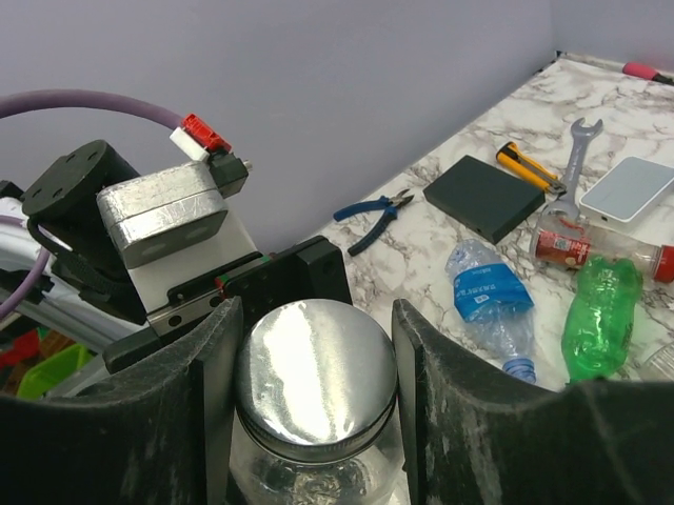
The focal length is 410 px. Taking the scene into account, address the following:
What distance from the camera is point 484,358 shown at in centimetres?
49.6

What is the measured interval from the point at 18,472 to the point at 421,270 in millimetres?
593

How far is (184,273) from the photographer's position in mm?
184

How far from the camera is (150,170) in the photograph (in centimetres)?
63.7

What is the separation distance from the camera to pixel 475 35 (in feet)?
2.422

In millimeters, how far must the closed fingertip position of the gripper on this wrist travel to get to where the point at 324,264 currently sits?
57

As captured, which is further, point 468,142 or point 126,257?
point 468,142

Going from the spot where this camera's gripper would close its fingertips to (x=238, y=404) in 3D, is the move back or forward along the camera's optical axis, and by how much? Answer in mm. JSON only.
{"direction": "back", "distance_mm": 35}

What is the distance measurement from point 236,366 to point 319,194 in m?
0.685

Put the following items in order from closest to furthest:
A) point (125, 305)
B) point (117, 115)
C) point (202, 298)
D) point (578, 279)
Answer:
point (202, 298)
point (125, 305)
point (578, 279)
point (117, 115)

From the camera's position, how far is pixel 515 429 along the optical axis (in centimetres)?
4.9

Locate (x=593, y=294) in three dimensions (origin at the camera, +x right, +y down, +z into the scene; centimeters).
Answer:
(26.3, 4.0, 42.5)

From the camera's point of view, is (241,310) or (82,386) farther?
(82,386)

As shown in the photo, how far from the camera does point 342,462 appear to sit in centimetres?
11.3

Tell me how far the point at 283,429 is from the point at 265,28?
24.68 inches

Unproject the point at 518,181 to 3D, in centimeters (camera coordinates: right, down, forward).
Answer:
(26.3, -10.9, 60.7)

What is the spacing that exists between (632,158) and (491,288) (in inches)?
10.74

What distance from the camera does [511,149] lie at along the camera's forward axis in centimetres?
66.3

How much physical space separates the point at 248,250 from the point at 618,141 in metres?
0.628

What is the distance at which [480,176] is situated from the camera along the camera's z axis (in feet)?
2.119

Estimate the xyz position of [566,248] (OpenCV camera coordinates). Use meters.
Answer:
(0.264, -0.008, 0.479)

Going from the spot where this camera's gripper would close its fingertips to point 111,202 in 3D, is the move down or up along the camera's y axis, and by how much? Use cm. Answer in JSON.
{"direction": "up", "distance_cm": 3.9}

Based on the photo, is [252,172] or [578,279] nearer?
[578,279]

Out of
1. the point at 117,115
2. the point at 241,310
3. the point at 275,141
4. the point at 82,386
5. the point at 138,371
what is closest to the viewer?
the point at 138,371

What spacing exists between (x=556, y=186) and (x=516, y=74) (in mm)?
356

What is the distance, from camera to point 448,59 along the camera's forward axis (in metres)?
0.743

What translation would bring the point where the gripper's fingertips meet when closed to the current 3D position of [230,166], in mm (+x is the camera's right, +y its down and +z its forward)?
(-38, -55, 17)
